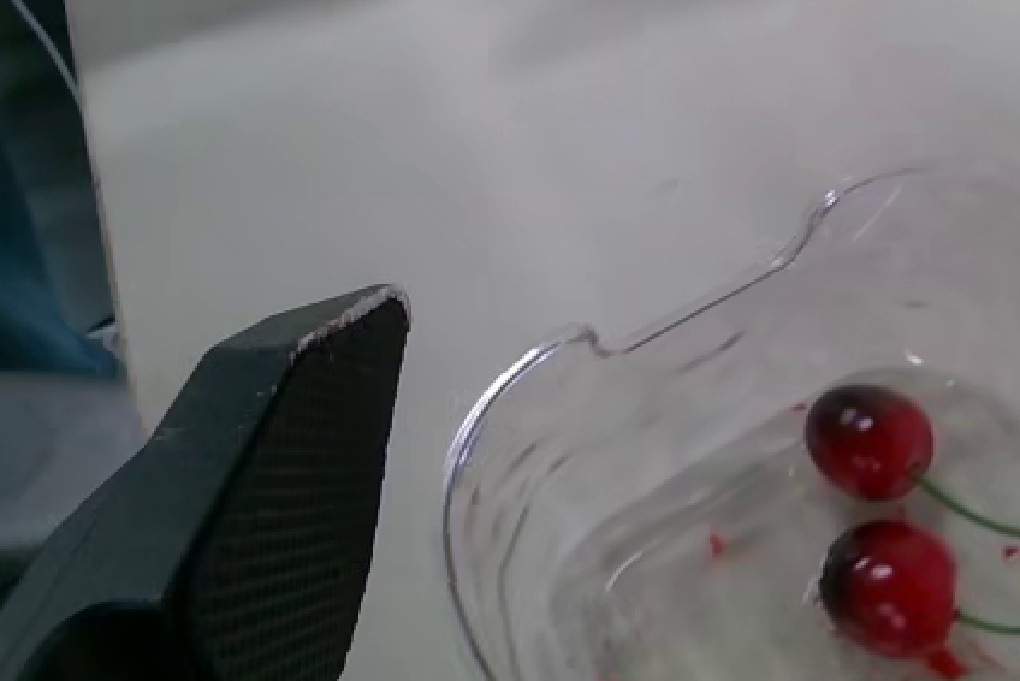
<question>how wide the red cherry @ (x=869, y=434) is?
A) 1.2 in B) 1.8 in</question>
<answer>A</answer>
